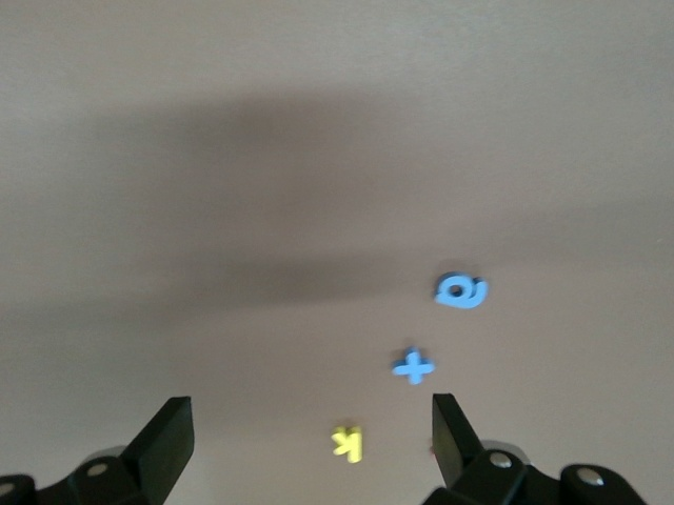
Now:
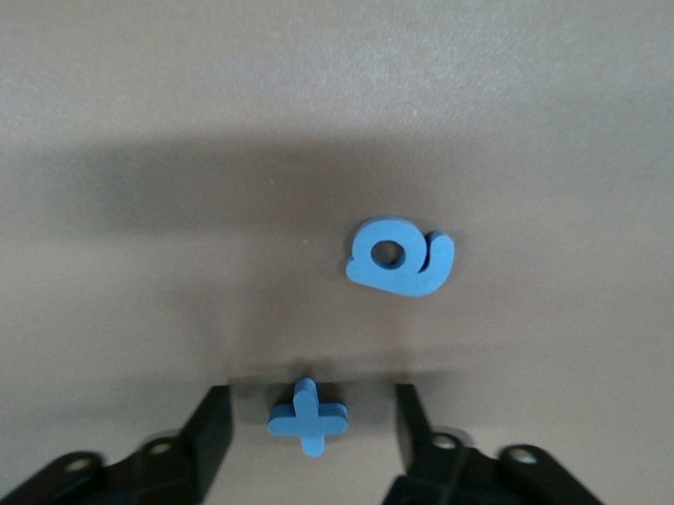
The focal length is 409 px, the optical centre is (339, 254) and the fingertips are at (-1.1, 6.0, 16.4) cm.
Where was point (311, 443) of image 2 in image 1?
[414, 377]
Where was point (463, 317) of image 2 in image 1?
[491, 315]
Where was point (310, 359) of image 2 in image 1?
[414, 337]
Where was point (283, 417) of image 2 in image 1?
[400, 365]
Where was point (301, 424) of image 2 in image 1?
[410, 369]
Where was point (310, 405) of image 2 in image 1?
[415, 359]
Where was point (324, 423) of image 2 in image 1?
[422, 367]
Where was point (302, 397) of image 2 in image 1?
[411, 355]
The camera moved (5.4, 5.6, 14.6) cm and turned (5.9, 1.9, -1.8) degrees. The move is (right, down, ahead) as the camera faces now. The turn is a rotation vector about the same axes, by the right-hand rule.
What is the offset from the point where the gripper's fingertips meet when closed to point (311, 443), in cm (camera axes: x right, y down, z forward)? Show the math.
In image 1: (414, 377)
Lens distortion: small
Corrected for the turn = (414, 377) rotated by (-5.9, -1.9, 1.8) degrees = (398, 426)
Shift in x = 398 - 311 = 87 px
Pixels from centre = 398 - 339 = 59 px
Depth = (focal length * move right - pixels from centre * move ahead) / shift = (409 * 5.4 - 59 * 14.6) / 87 = (2208.6 - 861.4) / 87 = 1347.2 / 87 = 15.5 cm
Right of the camera = (x - centre x) * depth / focal length = (311 - 339) * 15.5 / 409 = -1.1 cm
Down from the camera = (y - centre y) * depth / focal length = (443 - 254) * 15.5 / 409 = 7.2 cm
From the fingertips = (right, down, depth) - fingertips = (-1.1, 7.2, 15.5) - (-1.1, 6.0, 16.4) = (0.0, 1.2, -0.9) cm
Between the fingers? maybe
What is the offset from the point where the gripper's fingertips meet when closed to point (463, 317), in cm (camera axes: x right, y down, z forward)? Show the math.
In image 1: (491, 315)
Lens distortion: small
Corrected for the turn = (491, 315) rotated by (-5.9, -1.9, 1.8) degrees = (476, 363)
Shift in y = 363 - 317 = 46 px
Pixels from centre = 363 - 254 = 109 px
Depth = (focal length * move down - pixels from centre * move ahead) / shift = (409 * 5.6 - 109 * 14.6) / 46 = (2290.4 - 1591.4) / 46 = 699 / 46 = 15.2 cm
Right of the camera = (x - centre x) * depth / focal length = (463 - 339) * 15.2 / 409 = 4.6 cm
Down from the camera = (y - centre y) * depth / focal length = (317 - 254) * 15.2 / 409 = 2.3 cm
From the fingertips = (right, down, depth) - fingertips = (4.6, 2.3, 15.2) - (-1.1, 6.0, 16.4) = (5.7, -3.7, -1.2) cm
Between the fingers? no
